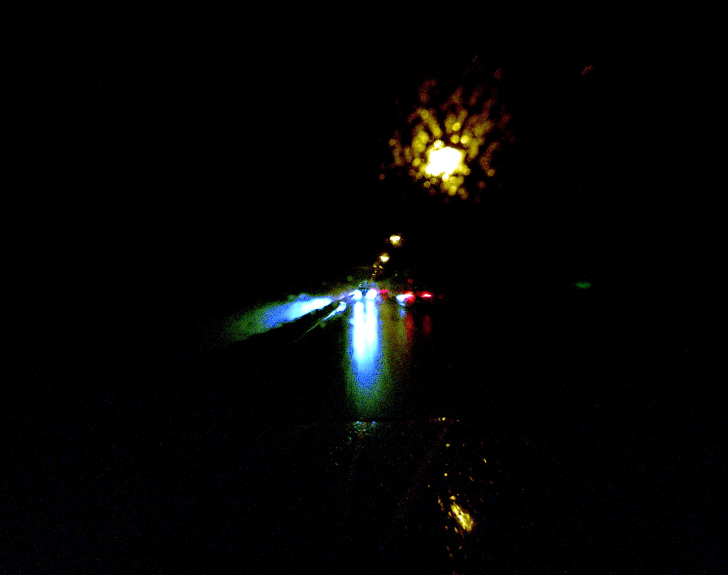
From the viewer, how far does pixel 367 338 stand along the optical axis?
27.9ft

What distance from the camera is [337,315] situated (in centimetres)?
1581

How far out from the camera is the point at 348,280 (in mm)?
47413

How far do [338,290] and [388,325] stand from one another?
21.4 m

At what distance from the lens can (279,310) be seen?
10091 millimetres

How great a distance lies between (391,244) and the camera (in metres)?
20.9

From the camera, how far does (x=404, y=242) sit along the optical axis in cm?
1974

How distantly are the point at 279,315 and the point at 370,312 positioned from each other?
7.69 metres

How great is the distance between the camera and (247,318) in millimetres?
7380

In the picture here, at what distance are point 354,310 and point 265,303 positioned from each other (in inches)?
402

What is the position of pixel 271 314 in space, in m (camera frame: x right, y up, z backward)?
(-3.32, -0.87, -9.06)

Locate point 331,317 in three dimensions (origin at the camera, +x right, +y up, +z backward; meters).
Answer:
(-1.96, -1.59, -14.84)

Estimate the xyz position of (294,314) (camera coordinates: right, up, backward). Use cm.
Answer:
(-329, -113, -1182)

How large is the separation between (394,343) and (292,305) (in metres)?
5.77

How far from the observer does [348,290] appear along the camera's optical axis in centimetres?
4634

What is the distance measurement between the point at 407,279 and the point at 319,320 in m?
32.6

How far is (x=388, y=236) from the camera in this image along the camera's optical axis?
1741 centimetres
